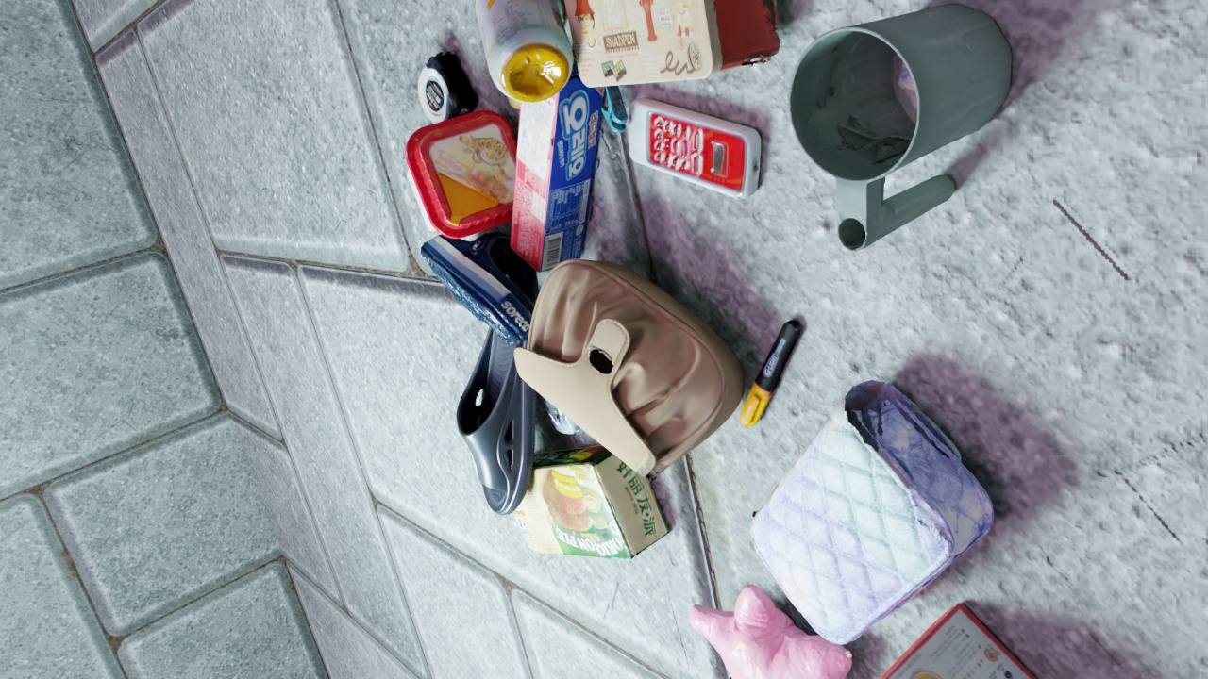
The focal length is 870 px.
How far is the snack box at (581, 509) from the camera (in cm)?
101.9
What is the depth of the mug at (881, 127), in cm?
50.3
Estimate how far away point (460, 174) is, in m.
0.86
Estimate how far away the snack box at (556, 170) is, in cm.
81.6
